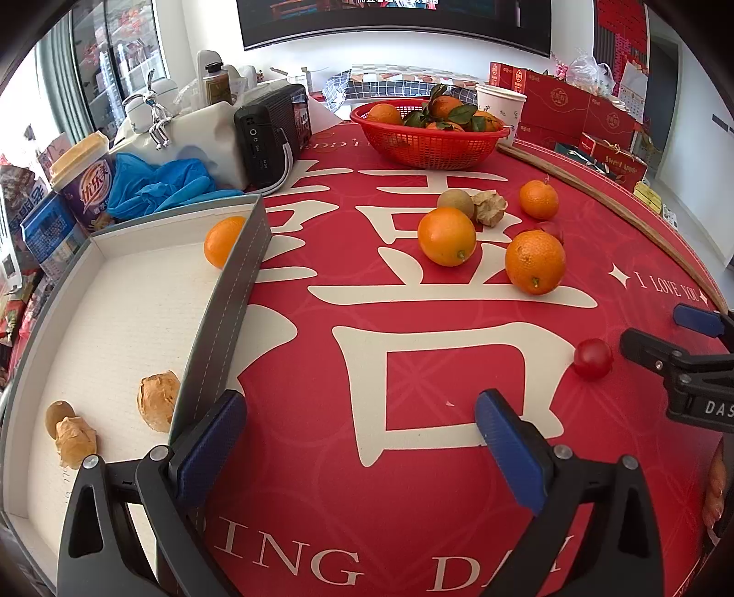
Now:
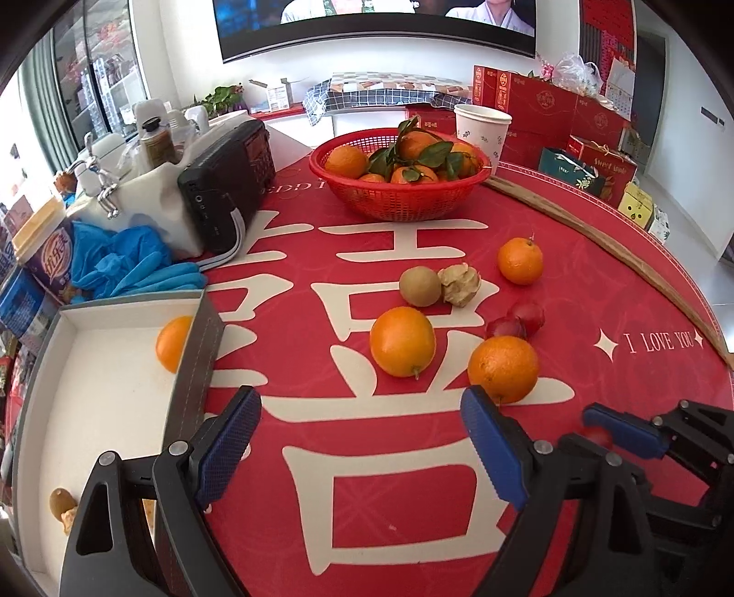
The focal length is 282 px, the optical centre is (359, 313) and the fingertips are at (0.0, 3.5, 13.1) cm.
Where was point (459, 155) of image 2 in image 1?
[482, 119]
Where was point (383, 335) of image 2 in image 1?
[430, 228]
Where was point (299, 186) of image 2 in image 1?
[335, 144]
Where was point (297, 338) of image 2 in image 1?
[346, 242]
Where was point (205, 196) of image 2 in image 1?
[260, 130]
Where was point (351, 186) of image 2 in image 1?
[392, 131]
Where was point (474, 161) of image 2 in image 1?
[495, 124]
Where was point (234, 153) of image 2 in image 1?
[283, 102]
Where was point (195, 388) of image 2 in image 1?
[241, 281]
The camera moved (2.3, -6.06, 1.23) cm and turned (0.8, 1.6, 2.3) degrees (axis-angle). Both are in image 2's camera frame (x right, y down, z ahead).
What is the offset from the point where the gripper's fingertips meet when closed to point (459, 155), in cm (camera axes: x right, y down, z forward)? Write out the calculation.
In image 1: (482, 119)
Lens distortion: too large to triangulate
Estimated depth: about 21.2 cm
Right of the camera: about 8.9 cm
Down from the camera: about -14.1 cm
From the fingertips = (right, down, depth) - fingertips = (8.9, -14.1, 21.2) - (0.0, 3.5, 13.1) = (8.9, -17.6, 8.1) cm
If I closed now, would that point be between the fingertips? no
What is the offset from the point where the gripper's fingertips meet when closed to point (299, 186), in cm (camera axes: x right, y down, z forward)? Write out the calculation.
In image 1: (335, 144)
Lens distortion: too large to triangulate
Estimated depth: about 30.6 cm
Right of the camera: about -7.1 cm
Down from the camera: about -15.1 cm
From the fingertips = (right, down, depth) - fingertips = (-7.1, -15.1, 30.6) - (0.0, 3.5, 13.1) = (-7.1, -18.6, 17.5) cm
If I closed now, would that point be between the fingertips? no
